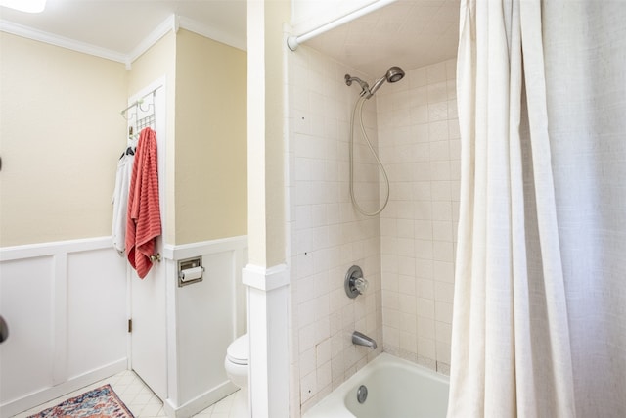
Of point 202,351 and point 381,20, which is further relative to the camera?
point 202,351

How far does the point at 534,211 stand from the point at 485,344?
35cm

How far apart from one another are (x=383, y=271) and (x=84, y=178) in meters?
2.25

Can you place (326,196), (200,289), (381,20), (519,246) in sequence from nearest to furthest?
(519,246) < (381,20) < (326,196) < (200,289)

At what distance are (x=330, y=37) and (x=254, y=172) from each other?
2.13ft

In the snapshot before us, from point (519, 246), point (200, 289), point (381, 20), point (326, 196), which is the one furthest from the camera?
point (200, 289)

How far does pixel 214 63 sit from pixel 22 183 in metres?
1.50

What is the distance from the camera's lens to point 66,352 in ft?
6.74

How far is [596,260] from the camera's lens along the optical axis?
26.1 inches

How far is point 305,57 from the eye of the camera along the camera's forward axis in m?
1.29

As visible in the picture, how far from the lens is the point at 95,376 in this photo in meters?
2.18

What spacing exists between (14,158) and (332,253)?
7.10 ft

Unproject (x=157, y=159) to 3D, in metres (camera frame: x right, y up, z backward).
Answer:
(-1.04, 0.33, -1.94)

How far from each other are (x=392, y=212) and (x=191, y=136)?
135 centimetres

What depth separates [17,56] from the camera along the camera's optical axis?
190 cm

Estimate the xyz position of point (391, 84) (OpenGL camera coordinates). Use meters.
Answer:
(0.46, 0.72, -1.68)

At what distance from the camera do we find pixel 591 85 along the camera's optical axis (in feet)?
2.17

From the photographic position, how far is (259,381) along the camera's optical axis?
1161 millimetres

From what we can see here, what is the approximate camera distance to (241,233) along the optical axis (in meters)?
2.16

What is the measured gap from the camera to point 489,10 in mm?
741

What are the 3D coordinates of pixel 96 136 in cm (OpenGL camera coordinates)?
(-165, 55, -221)

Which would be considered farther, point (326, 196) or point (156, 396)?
point (156, 396)
